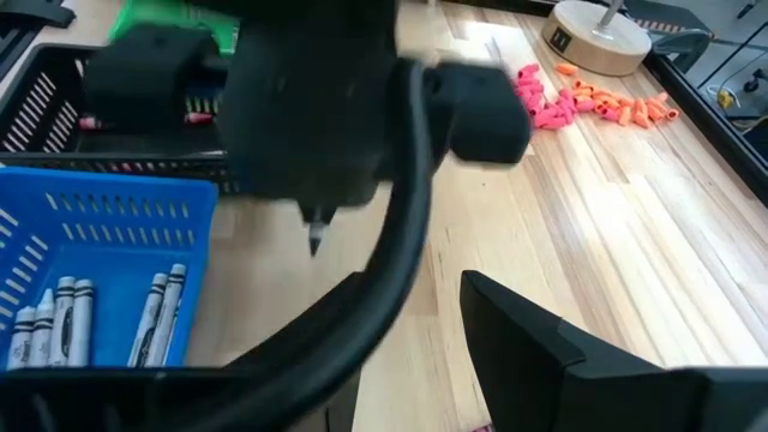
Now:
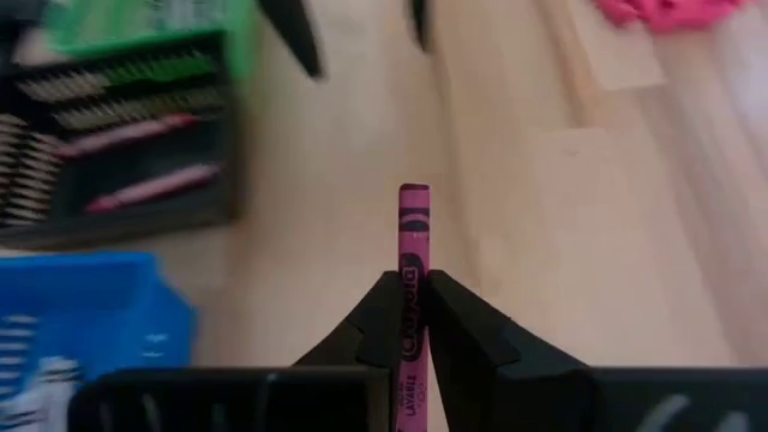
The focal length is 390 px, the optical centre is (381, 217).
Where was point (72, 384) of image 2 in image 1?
[87, 301]
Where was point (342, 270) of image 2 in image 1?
[332, 238]
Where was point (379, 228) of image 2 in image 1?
[359, 213]
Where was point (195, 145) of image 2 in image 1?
[207, 139]
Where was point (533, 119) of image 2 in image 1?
[460, 162]
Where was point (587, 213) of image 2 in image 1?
[495, 219]
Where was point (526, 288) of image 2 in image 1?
[460, 259]
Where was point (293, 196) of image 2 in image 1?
hidden
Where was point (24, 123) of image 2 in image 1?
[59, 89]
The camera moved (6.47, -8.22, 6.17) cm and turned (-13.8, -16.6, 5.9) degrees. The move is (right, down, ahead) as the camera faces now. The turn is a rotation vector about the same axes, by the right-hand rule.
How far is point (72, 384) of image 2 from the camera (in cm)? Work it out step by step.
Match in image 1: (87, 301)
Lens distortion: small
Corrected for the turn = (87, 301) rotated by (13.8, 16.6, -5.9) degrees = (245, 220)
Disparity in x = 245 - 72 = 173 px
Pixels from centre = 245 - 381 = -136 px
Depth = (focal length * move right - pixels from centre * move ahead) / disparity = (390 * 6.47 - (-136) * 6.17) / 173 = (2523.3 - (-839.12)) / 173 = 3362.42 / 173 = 19.4 cm
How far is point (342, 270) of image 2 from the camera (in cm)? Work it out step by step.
Match in image 1: (332, 238)
Lens distortion: small
Corrected for the turn = (332, 238) rotated by (13.8, 16.6, -5.9) degrees = (444, 142)
Disparity in y = 142 - 270 = -128 px
Pixels from centre = 142 - 217 = -75 px
Depth = (focal length * move down - pixels from centre * move ahead) / disparity = (390 * (-8.22) - (-75) * 6.17) / (-128) = (-3205.8 - (-462.75)) / (-128) = -2743.05 / (-128) = 21.4 cm
